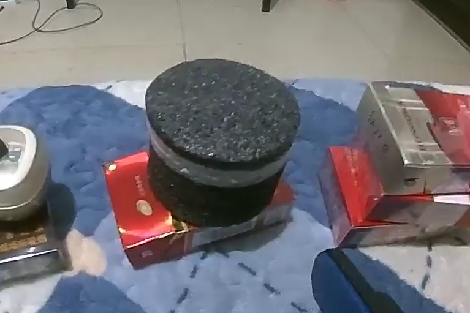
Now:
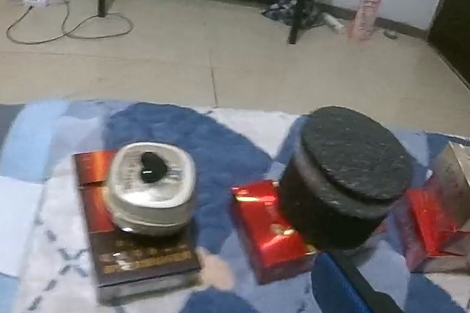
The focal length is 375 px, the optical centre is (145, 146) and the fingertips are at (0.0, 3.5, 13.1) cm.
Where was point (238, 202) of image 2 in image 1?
[107, 178]
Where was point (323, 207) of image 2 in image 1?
[177, 177]
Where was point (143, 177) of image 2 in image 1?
out of view
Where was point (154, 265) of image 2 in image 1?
[9, 250]
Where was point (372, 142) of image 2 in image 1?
[231, 95]
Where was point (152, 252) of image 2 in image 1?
[9, 237]
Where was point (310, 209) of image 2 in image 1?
[167, 180]
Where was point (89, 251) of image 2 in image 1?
out of view
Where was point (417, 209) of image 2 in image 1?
[341, 171]
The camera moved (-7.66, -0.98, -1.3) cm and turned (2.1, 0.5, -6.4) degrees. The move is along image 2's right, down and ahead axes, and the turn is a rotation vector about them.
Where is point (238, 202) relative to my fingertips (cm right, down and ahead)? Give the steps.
Match in image 1: (107, 178)
Lens distortion: small
Corrected for the turn = (107, 178) rotated by (-2.1, -0.5, 6.4) degrees = (99, 187)
Shift in x = 99 - 238 = -139 px
Pixels from centre = 99 - 145 = -46 px
Depth = (focal length * move right - pixels from centre * move ahead) / shift = (375 * (-7.66) - (-46) * (-1.3)) / (-139) = (-2872.5 - 59.8) / (-139) = -2932.3 / (-139) = 21.1 cm
Right of the camera ~ 5.4 cm
Down from the camera ~ 3.3 cm
From the fingertips = (right, down, depth) - fingertips = (5.4, 3.3, 21.1) - (0.0, 3.5, 13.1) = (5.4, -0.2, 8.0) cm
Between the fingers? no
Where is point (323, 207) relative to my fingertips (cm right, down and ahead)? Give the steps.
Match in image 1: (177, 177)
Lens distortion: too large to triangulate
Depth ~ 16.5 cm
Right of the camera ~ 8.6 cm
Down from the camera ~ 3.0 cm
From the fingertips = (right, down, depth) - fingertips = (8.6, 3.0, 16.5) - (0.0, 3.5, 13.1) = (8.6, -0.5, 3.4) cm
Between the fingers? no
